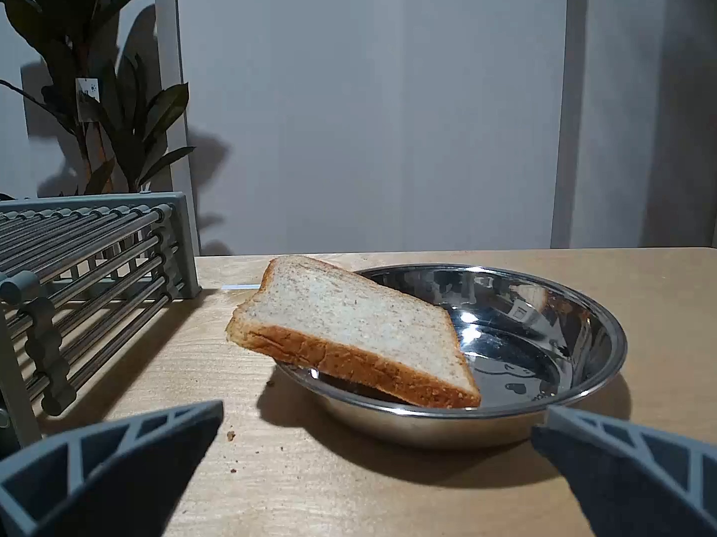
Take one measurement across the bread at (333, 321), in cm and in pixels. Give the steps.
Physical span ≈ 12.6 cm
Edge pixels: (252, 295), (469, 366)
Span in pixels = √((469 - 252)² + (366 - 295)²) = 228 px
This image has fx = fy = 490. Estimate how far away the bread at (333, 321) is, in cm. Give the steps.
Distance = focal length · physical span / span in pixels = 490 · 12.6 / 228 = 27.1 cm
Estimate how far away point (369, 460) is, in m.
0.220
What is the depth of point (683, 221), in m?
1.895
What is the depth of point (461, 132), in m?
1.582
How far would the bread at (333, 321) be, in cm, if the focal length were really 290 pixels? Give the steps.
Distance = focal length · physical span / span in pixels = 290 · 12.6 / 228 = 16.0 cm
